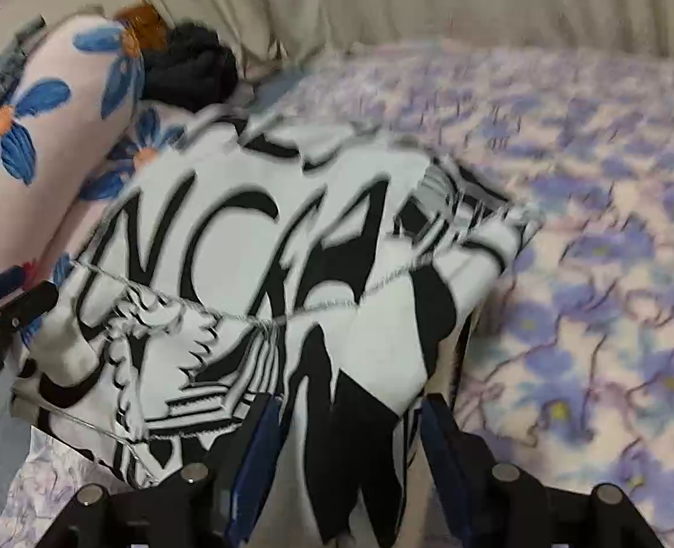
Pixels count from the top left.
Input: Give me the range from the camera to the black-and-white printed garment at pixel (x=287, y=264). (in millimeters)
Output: 204 millimeters
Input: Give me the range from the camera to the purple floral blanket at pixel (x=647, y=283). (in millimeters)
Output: 227 millimeters
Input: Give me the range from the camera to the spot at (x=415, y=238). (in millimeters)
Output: 178 millimeters
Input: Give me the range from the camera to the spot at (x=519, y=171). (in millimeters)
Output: 364 millimeters
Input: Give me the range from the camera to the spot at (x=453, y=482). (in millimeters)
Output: 74 millimeters
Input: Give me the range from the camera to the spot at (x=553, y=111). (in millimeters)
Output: 425 millimeters
